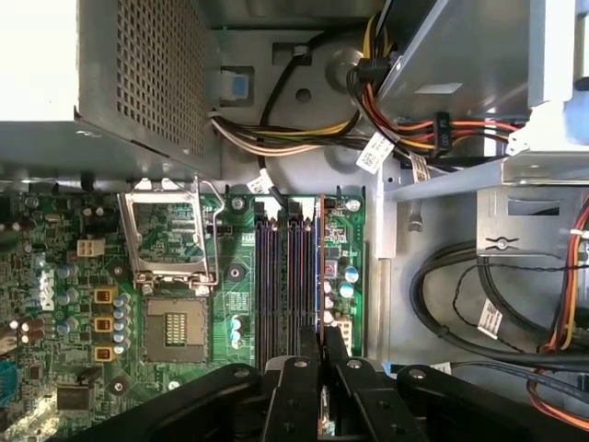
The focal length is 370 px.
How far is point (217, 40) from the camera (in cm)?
22.9
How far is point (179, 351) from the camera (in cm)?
23.1
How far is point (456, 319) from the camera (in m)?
0.24
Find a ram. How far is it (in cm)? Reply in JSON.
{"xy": [321, 267], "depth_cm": 22.1}
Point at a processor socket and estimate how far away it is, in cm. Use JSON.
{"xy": [176, 327], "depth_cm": 23.1}
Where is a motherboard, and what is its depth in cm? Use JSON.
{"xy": [54, 276], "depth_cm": 23.3}
